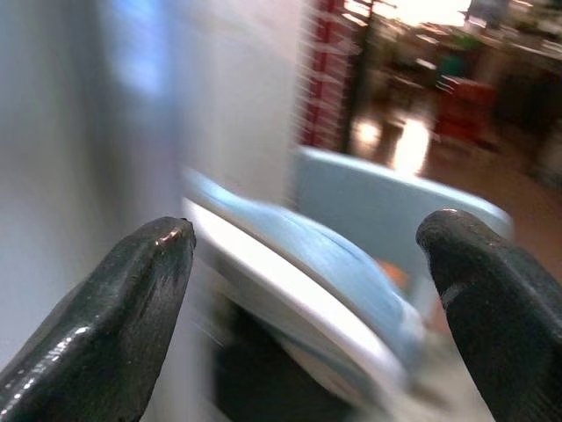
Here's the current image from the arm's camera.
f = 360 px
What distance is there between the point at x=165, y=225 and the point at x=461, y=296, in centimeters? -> 7.2
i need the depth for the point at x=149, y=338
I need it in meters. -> 0.073
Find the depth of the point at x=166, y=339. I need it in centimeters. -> 8.2
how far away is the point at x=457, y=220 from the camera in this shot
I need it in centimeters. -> 9.0
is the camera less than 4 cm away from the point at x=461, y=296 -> No
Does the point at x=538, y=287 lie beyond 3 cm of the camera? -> Yes
